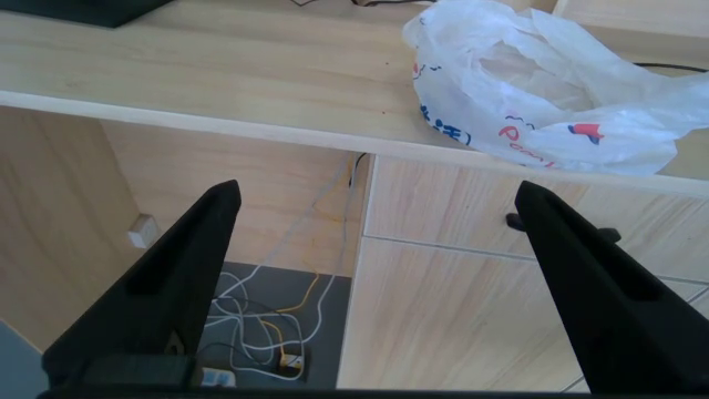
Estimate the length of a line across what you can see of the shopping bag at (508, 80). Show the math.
Actual span ≈ 26.3 cm
Edges: (412, 48), (681, 138)
Span in the image = √((681 - 412)² + (138 - 48)²) = 284 px
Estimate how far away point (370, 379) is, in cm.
81.0
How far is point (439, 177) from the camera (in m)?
0.401
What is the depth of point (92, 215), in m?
1.018
